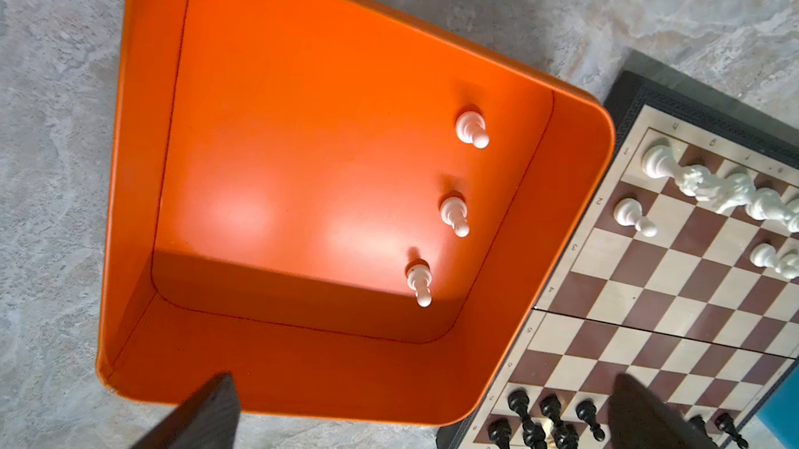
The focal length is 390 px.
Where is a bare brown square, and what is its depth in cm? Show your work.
Position in the image: (581, 287)
Endpoints: (566, 314), (587, 276)
Apparent span = √((587 − 566)² + (314 − 276)²) = 43 px
Real span ≈ 2.9 cm
Distance from the camera = focal length × real span / apparent span = 390 × 2.9 / 43 = 26.3 cm
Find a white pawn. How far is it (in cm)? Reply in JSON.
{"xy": [627, 211], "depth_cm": 22.6}
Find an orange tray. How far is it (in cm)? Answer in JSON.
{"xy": [290, 156], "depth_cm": 19.8}
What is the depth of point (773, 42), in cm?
22.5
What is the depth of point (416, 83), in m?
0.195
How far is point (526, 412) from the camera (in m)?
0.280
